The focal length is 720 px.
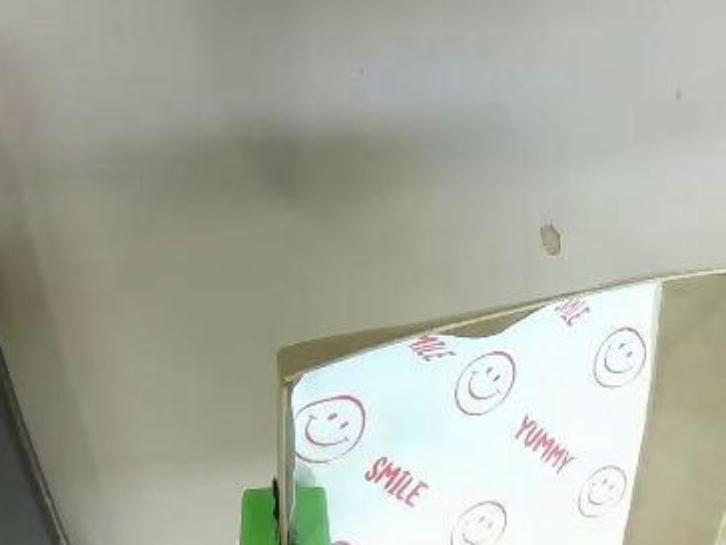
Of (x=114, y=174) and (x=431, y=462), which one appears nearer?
(x=431, y=462)

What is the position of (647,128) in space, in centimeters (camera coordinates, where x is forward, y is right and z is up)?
(34.4, 14.5, 7.3)

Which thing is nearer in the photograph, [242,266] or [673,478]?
[673,478]

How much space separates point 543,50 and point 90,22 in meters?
0.202

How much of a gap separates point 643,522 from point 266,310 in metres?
0.188

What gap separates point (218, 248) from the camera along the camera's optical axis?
0.313m

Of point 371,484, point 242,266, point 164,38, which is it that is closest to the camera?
point 371,484

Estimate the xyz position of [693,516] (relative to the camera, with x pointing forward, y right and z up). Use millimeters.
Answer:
(202, 105, -74)

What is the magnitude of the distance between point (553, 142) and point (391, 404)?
0.213 meters

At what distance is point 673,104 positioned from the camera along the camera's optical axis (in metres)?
0.344

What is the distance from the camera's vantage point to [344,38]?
0.300 metres

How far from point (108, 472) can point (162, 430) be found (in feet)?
0.121

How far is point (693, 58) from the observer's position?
0.339 meters

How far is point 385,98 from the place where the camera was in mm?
311

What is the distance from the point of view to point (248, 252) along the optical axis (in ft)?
1.039

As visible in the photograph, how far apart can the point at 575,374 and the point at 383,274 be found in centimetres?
16.1

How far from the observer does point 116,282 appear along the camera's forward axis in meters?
0.307

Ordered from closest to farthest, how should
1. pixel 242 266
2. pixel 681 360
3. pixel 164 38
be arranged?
pixel 681 360 < pixel 164 38 < pixel 242 266

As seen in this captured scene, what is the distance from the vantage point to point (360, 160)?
31.7 cm

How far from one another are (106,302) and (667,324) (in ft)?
0.758

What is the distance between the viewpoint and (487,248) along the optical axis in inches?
13.49

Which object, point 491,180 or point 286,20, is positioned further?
point 491,180

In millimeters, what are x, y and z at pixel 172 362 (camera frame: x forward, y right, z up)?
(323, -87, -41)
